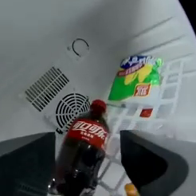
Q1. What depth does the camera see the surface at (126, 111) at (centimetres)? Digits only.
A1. 19.9

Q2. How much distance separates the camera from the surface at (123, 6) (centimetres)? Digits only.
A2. 18.1

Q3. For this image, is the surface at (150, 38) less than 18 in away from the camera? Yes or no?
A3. Yes

